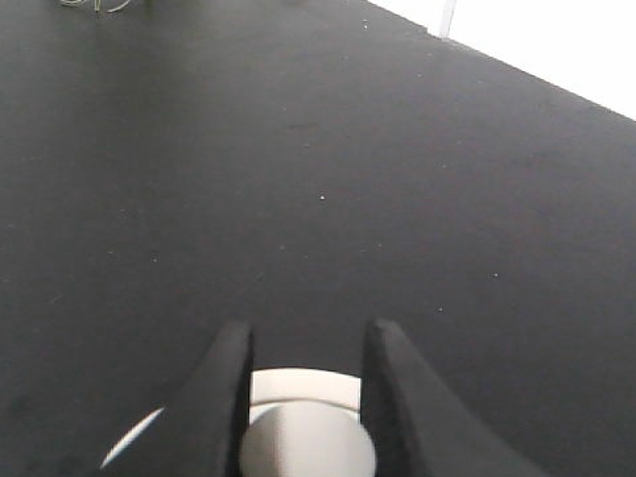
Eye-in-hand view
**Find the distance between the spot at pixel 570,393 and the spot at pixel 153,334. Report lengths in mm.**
Approximately 194mm.

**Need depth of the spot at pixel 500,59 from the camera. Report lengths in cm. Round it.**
I'd estimate 74cm.

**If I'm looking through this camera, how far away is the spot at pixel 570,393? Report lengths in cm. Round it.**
About 31cm from the camera.

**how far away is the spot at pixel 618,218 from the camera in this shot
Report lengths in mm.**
It's roughly 471mm from the lens.

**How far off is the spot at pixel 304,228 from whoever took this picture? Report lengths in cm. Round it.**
It's 41cm away.

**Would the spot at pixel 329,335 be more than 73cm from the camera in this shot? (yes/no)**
No.

